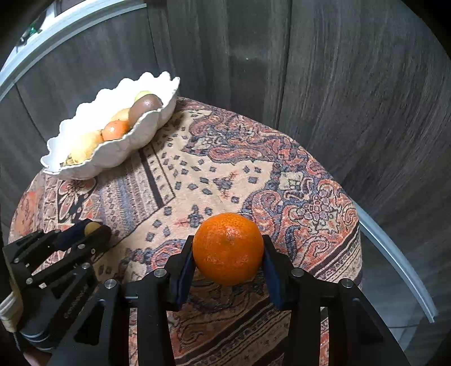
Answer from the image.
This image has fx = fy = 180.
> 94mm wide hole, the orange mandarin pass or not
Answer yes or no.
Yes
> what is distance of the bowl to the camera
171mm
